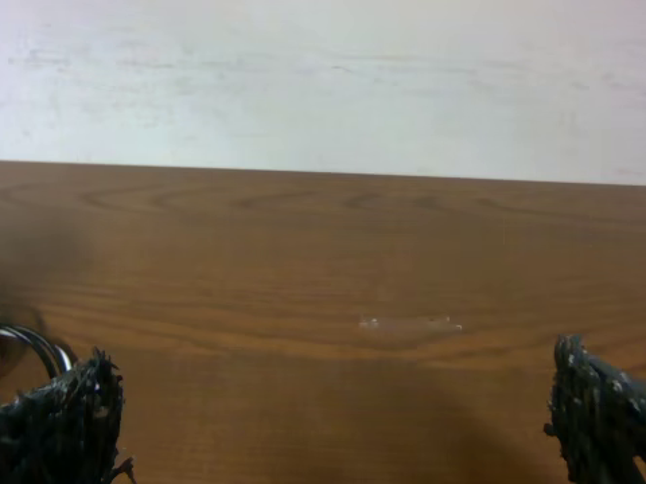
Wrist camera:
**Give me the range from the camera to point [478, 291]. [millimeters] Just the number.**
389

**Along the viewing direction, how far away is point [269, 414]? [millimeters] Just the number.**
283

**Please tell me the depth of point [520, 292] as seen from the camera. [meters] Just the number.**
0.387

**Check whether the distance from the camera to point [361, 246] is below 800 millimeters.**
yes

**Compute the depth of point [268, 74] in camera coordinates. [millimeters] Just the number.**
553

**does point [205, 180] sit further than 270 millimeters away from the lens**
yes

